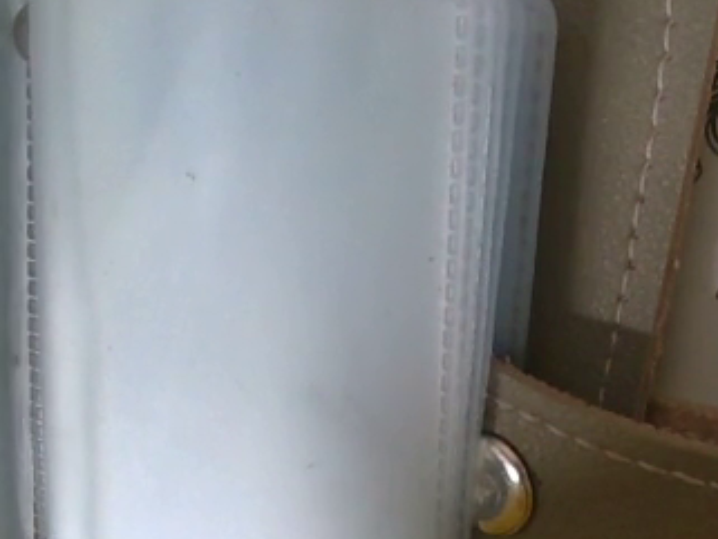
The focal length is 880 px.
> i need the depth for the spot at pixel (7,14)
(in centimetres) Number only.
10.8
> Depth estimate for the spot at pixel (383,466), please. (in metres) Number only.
0.084
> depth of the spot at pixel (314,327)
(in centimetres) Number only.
8.6
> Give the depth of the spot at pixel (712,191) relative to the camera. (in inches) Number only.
3.0
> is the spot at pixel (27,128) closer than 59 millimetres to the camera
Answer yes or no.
No.
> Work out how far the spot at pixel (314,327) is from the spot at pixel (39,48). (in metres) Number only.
0.047
